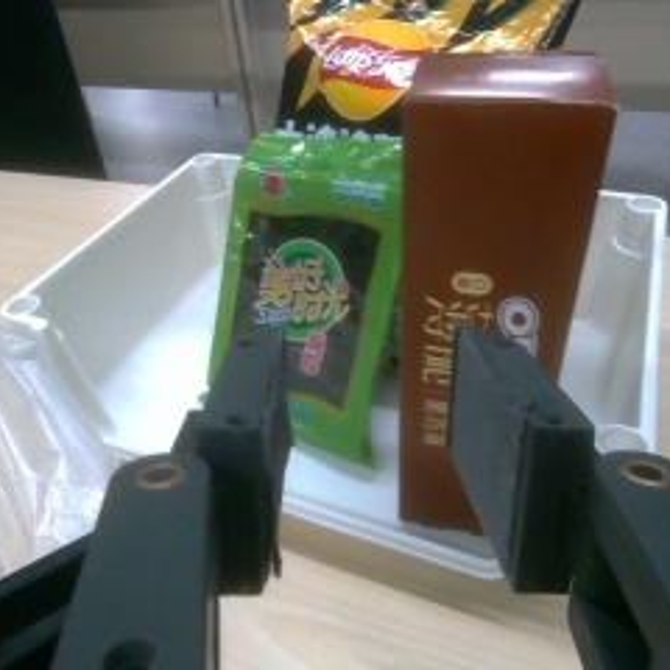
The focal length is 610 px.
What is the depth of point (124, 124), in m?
2.635
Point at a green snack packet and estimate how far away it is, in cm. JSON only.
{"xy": [316, 322], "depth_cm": 29.8}
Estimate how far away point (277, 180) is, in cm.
30.1
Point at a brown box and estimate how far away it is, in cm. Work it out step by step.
Position in the image: (506, 238)
Opposite edges: (400, 289), (576, 292)
Apparent size = sqrt((576 - 400)^2 + (292 - 289)^2) = 176 px
True size ≈ 5.2 cm
Depth = focal length * true size / apparent size = 610 * 5.2 / 176 = 18.0 cm
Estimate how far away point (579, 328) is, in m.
0.362
